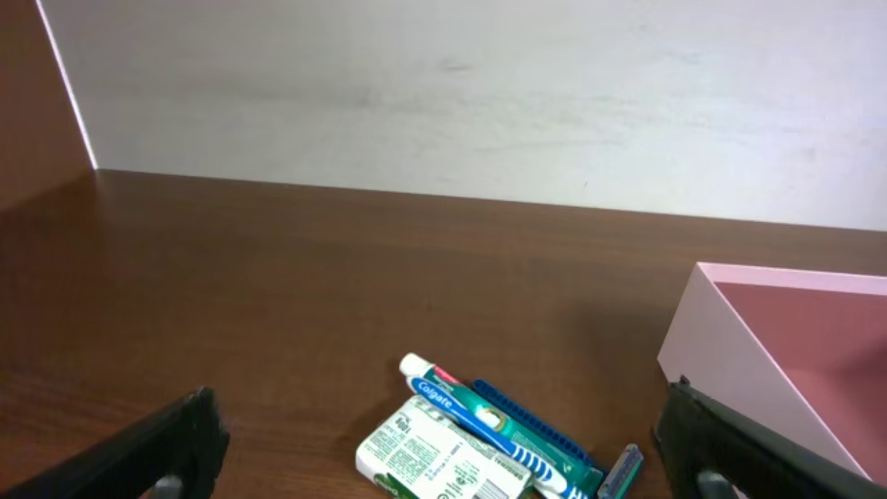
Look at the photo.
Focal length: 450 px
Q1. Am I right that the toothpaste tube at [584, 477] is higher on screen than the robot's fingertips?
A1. no

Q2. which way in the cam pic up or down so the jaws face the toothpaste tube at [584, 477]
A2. down

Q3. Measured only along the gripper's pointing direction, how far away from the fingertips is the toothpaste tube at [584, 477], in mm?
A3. 104

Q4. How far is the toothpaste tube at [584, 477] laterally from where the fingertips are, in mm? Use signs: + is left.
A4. -81

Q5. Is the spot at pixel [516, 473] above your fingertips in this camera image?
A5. no

